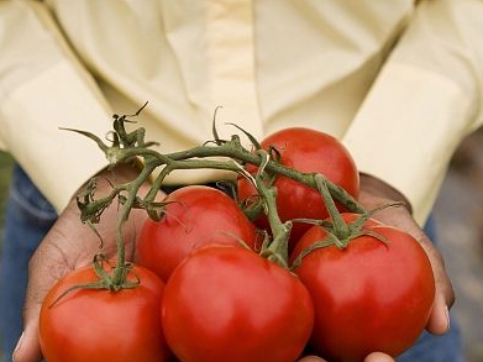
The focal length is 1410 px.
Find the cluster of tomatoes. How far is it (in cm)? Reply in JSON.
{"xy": [243, 287], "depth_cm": 68.6}
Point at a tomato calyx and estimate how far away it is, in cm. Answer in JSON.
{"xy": [340, 225], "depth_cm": 70.8}
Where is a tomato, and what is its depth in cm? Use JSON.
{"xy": [235, 315], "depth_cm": 68.9}
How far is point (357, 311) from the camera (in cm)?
70.3
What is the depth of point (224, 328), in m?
0.689
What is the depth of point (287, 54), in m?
0.843
